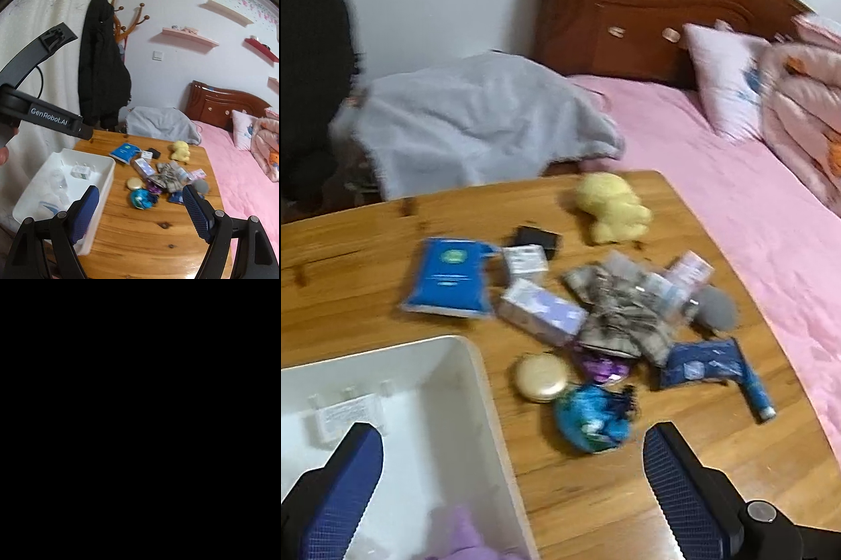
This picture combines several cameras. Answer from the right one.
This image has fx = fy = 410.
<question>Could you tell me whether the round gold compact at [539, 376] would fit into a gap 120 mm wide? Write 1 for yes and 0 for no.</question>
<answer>1</answer>
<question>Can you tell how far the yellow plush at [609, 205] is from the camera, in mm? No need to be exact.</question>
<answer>475</answer>
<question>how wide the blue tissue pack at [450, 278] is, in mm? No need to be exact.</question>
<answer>74</answer>
